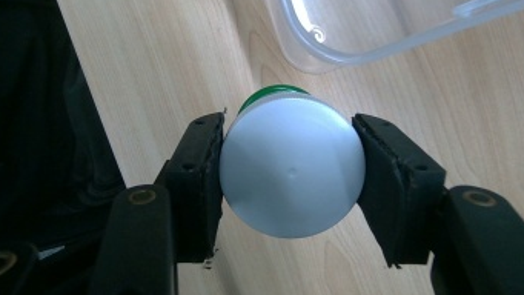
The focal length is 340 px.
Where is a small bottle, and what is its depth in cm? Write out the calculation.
Location: (292, 168)
Opposite edges: (229, 132), (356, 202)
Apparent size = sqrt((356 - 229)^2 + (202 - 132)^2) = 145 px
Actual size: about 3.8 cm
Distance = focal length * actual size / apparent size = 340 * 3.8 / 145 = 8.9 cm
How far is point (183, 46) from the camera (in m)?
0.26
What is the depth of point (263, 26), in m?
0.26
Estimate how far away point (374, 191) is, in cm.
8.5
